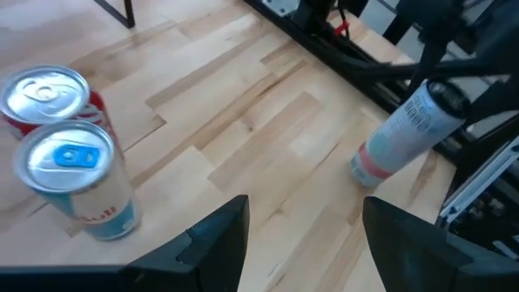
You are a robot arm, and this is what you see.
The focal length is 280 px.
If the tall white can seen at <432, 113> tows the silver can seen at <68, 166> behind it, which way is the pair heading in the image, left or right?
right
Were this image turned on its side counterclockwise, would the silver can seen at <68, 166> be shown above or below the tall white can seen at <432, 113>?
below
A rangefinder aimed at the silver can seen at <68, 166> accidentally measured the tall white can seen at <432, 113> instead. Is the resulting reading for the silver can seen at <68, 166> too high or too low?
too high
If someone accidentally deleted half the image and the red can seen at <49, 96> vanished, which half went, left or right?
left
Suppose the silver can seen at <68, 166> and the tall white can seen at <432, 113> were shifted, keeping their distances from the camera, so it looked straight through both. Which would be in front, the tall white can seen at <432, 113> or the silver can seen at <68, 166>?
the silver can
